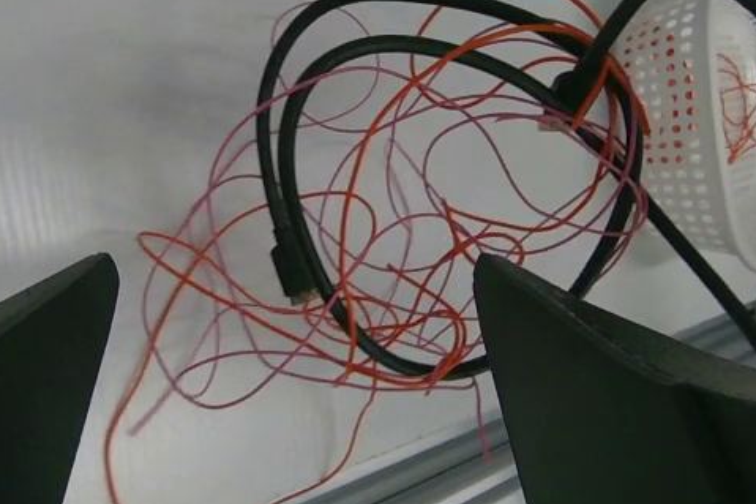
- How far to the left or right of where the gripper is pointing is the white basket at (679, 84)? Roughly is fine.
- Right 281 millimetres
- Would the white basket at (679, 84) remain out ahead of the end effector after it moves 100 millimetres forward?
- Yes
